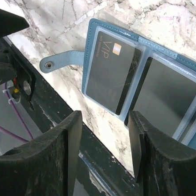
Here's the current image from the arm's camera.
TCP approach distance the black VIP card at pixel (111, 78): 6.7cm.
